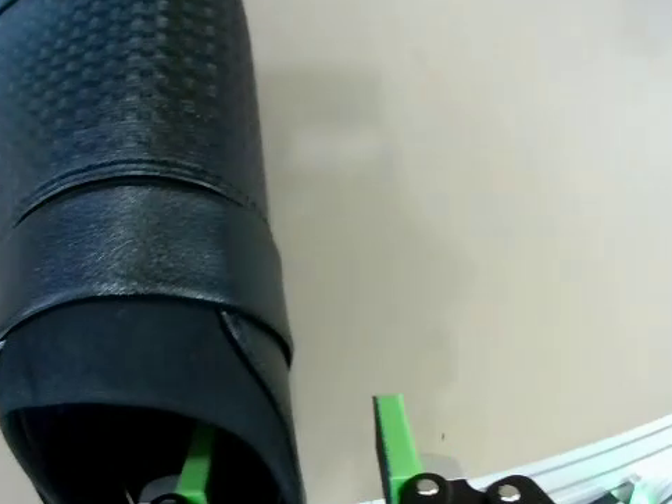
Question: How far is the spot at <192, 281> from me, looking through this camera? (in centimeters)
Answer: 9.0 centimeters from the camera.

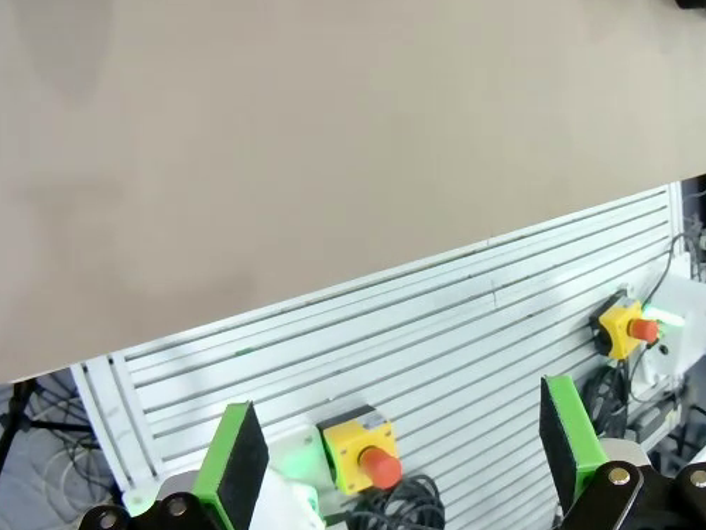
Question: How far is the spot at <405, 58> from me, looking through this camera? (in centimeters)
Answer: 42.8 centimeters from the camera.

